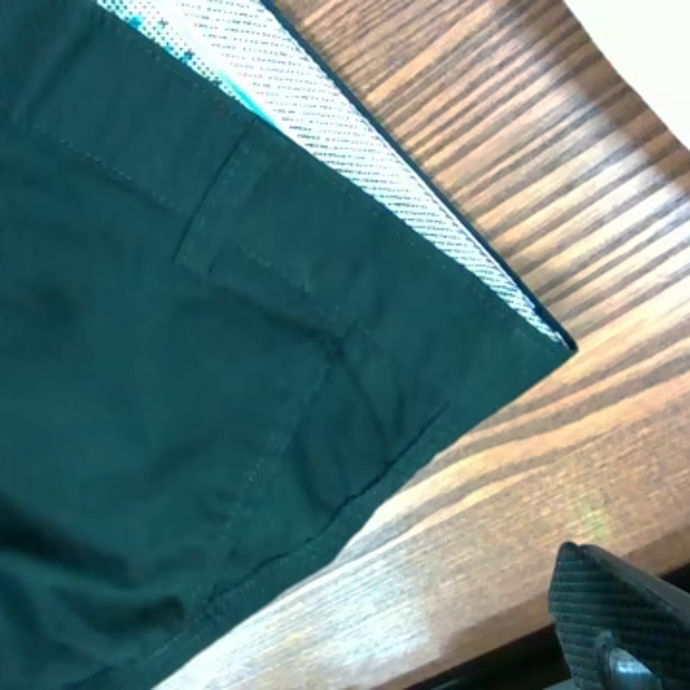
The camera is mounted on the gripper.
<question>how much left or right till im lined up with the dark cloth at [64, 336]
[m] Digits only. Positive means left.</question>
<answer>+0.071</answer>
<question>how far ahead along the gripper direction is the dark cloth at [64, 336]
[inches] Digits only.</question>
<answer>4.8</answer>
